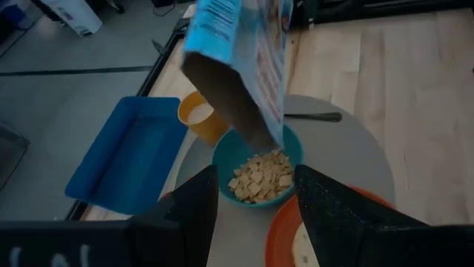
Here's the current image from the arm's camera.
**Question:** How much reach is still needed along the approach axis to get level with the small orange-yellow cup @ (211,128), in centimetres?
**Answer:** 32.5 centimetres.

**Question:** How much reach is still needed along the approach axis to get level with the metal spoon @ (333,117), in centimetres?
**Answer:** 33.9 centimetres.

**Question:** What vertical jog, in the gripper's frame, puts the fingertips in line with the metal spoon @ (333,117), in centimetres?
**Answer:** The up/down move of the end effector in its own frame that lines it up with the metal spoon @ (333,117) is 6.6 centimetres down.

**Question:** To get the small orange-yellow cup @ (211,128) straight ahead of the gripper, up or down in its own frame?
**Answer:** In the gripper's own frame, pointing straight at the small orange-yellow cup @ (211,128) requires the gripper to move down.

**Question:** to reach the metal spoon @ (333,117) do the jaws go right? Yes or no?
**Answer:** yes

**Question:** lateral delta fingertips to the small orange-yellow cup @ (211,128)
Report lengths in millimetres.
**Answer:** For the small orange-yellow cup @ (211,128): 62 millimetres left.

